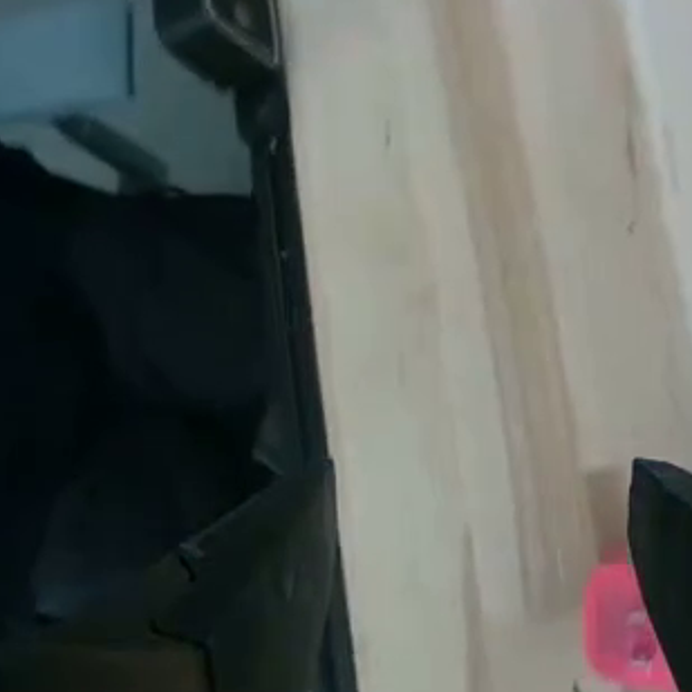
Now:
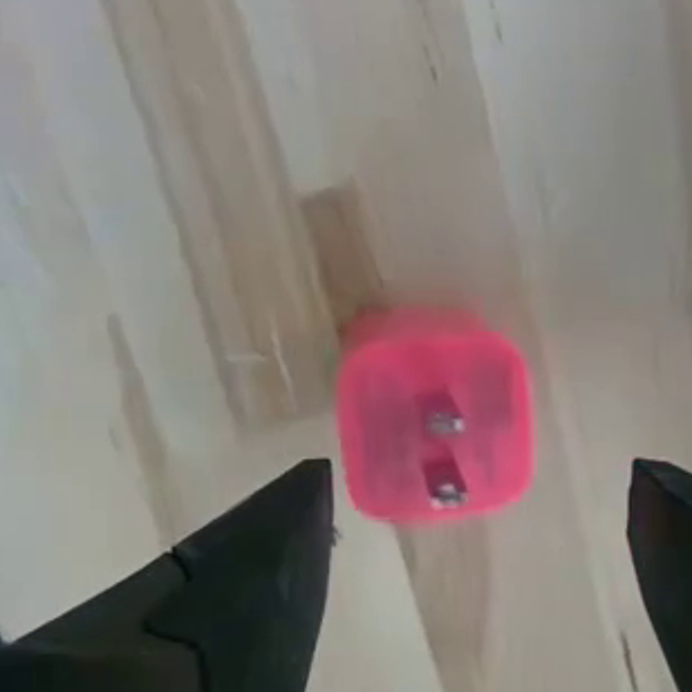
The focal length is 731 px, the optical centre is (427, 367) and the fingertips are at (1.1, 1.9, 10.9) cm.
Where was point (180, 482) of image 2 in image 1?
[484, 636]
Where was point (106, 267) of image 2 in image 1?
[468, 496]
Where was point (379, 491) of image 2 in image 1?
[605, 656]
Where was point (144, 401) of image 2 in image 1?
[474, 583]
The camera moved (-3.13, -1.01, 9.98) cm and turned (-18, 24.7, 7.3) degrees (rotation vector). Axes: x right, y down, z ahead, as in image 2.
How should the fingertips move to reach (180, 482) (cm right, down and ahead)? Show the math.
Match in image 1: (484, 636)
Lens distortion: small
Without the rotation = (484, 636) rotated by (18, -24.7, -7.3) degrees = (182, 411)
Parallax in y = 411 - 482 = -71 px
Pixels from centre = 411 - 367 = 44 px
Depth = (focal length × move down - pixels from centre × move ahead) / parallax = (731 × (-1.01) - 44 × 9.98) / (-71) = (-738.31 - 439.12) / (-71) = -1177.43 / (-71) = 16.6 cm
Right of the camera = (x - centre x) × depth / focal length = (180 - 427) × 16.6 / 731 = -5.6 cm
Down from the camera = (y - centre y) × depth / focal length = (482 - 367) × 16.6 / 731 = 2.6 cm
Offset = (right, down, depth) - fingertips = (-5.6, 2.6, 16.6) - (1.1, 1.9, 10.9) = (-6.7, 0.7, 5.7) cm
Between the fingers? no
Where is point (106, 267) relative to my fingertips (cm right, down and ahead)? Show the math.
Match in image 1: (468, 496)
Lens distortion: small, but there's too little parallax to triangulate reliably
Depth by eye ≈ 16.1 cm
Right of the camera = (x - centre x) × depth / focal length = (106 - 427) × 16.1 / 731 = -7.1 cm
Down from the camera = (y - centre y) × depth / focal length = (267 - 367) × 16.1 / 731 = -2.2 cm
Offset = (right, down, depth) - fingertips = (-7.1, -2.2, 16.1) - (1.1, 1.9, 10.9) = (-8.2, -4.1, 5.2) cm
Between the fingers? no
